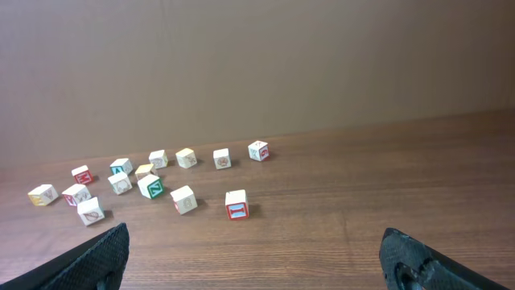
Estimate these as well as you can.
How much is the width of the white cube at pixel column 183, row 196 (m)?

0.031

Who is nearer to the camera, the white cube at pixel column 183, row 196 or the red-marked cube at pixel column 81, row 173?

white cube

